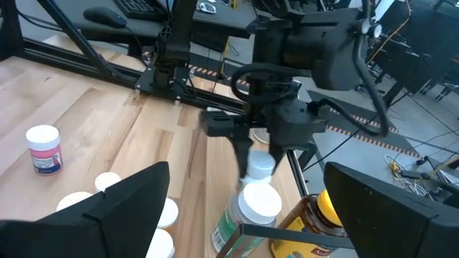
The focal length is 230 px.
- If the photo is trimmed a little at a time from the bottom, which of the small white bottle at (262, 162) or the green label at (220, 236) gets cut off first?
- the green label
- In a top-to-bottom list of what's in the photo, would the green label at (220, 236) be placed after the small white bottle at (262, 162)?
- yes
